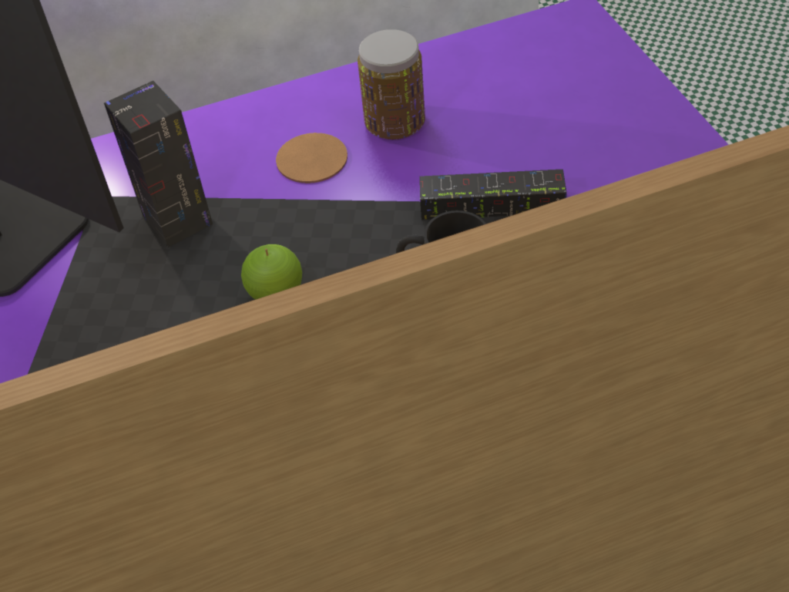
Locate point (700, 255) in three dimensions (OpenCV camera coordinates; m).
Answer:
(0.224, -0.030, 0.785)

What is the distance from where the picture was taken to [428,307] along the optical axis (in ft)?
2.333

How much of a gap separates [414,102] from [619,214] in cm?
77.2

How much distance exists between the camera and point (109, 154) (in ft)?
4.955

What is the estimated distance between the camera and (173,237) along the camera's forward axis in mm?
1377

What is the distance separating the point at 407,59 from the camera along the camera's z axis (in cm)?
139.7

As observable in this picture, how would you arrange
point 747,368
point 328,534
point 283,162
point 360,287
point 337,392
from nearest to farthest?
point 360,287
point 337,392
point 328,534
point 747,368
point 283,162

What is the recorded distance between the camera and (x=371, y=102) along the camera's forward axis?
1.446 metres

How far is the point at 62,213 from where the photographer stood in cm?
142.2

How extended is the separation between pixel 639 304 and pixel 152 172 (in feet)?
2.296

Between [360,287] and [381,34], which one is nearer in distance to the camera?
[360,287]

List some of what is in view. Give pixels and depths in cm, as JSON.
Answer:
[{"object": "box", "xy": [491, 192], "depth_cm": 135.6}, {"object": "coaster", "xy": [311, 158], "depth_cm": 147.1}]

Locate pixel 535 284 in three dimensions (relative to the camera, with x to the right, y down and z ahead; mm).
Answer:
(97, -8, 736)

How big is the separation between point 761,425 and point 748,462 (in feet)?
0.218

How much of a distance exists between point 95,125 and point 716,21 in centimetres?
162.2

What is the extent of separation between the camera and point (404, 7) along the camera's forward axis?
5.962 ft

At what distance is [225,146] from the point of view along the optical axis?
150.6cm

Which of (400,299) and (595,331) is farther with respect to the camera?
(595,331)
